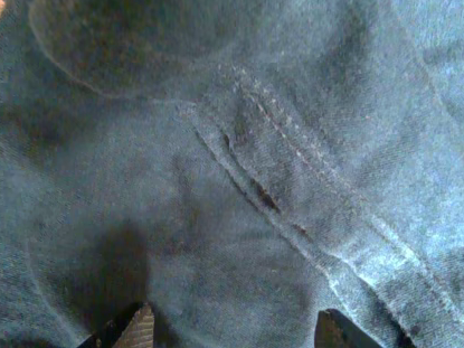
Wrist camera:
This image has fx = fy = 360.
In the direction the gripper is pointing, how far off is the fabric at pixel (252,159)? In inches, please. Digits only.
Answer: 1.2
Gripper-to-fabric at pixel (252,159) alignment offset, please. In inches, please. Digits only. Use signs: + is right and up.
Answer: (0.2, 1.3)
